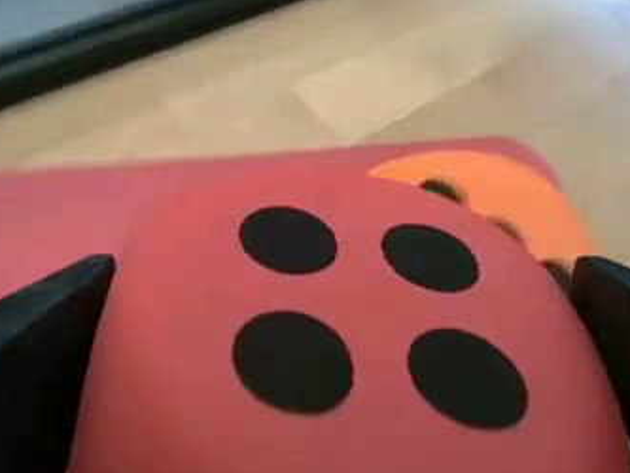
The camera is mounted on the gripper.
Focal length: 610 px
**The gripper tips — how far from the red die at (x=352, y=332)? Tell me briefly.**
Around 3.2 cm, I'd say.

